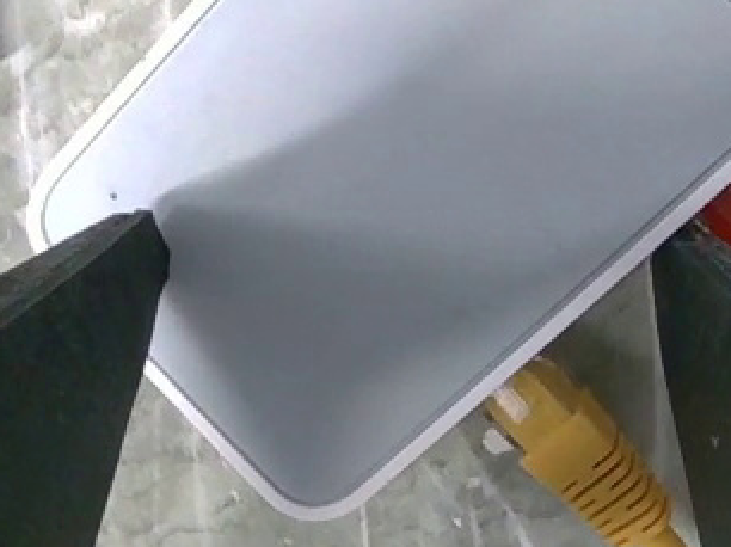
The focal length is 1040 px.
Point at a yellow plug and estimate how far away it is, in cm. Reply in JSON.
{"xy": [584, 459], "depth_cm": 15.0}
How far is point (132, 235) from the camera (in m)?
0.137
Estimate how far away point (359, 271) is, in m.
0.147
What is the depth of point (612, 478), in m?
0.152
